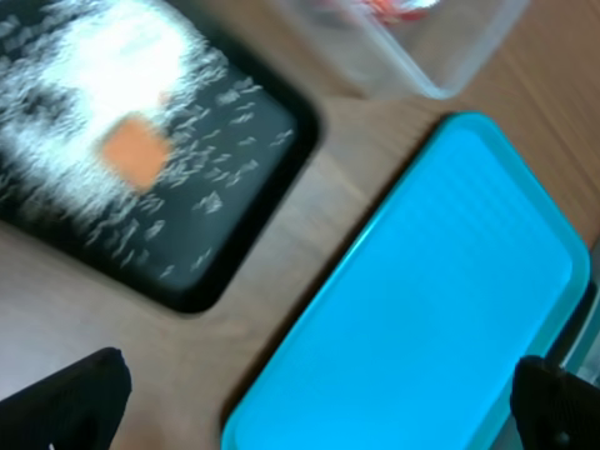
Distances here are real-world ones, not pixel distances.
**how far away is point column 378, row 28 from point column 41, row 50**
218 mm

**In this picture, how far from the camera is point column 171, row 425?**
340 mm

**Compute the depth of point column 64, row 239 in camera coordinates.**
291 mm

